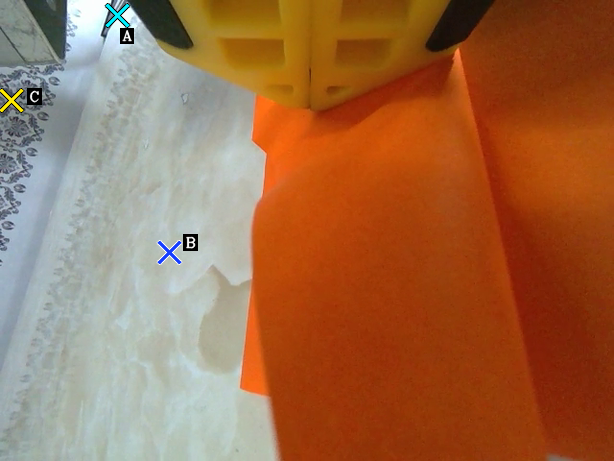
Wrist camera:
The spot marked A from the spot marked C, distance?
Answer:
~20.9cm
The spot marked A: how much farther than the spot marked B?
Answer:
~38.6cm
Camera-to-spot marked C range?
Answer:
~56.4cm
